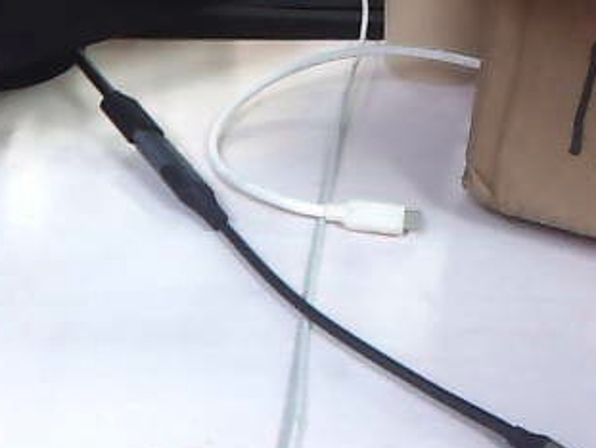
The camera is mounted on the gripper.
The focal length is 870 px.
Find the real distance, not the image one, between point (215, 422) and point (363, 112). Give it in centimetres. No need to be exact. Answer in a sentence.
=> The distance separating point (215, 422) and point (363, 112) is roughly 20 centimetres.
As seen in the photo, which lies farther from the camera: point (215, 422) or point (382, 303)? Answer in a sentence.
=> Checking point (215, 422) against point (382, 303), the farther from the camera turns out to be point (382, 303).
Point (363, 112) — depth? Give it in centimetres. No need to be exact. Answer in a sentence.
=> The estimated depth of point (363, 112) from the camera is 43 centimetres.
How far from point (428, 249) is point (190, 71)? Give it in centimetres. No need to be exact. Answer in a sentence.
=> The direct distance between point (190, 71) and point (428, 249) works out to 18 centimetres.
